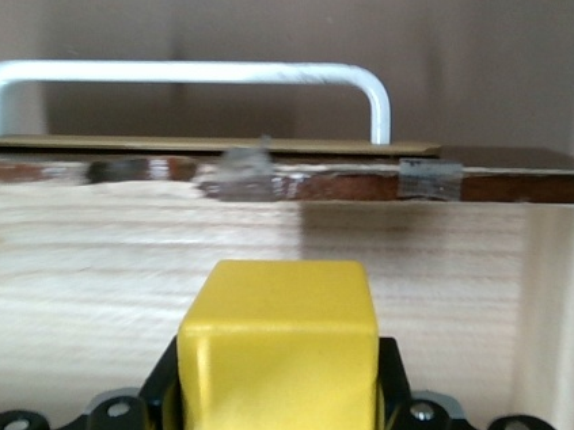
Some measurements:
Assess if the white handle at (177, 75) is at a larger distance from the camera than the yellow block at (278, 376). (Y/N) Y
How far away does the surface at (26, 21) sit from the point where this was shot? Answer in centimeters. 35.5 centimeters
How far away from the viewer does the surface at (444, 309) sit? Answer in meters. 0.251 meters
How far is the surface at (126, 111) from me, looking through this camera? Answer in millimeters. 366 millimeters
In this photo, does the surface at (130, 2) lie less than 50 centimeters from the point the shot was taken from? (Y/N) Y
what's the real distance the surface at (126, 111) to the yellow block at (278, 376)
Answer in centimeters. 28.5 centimeters
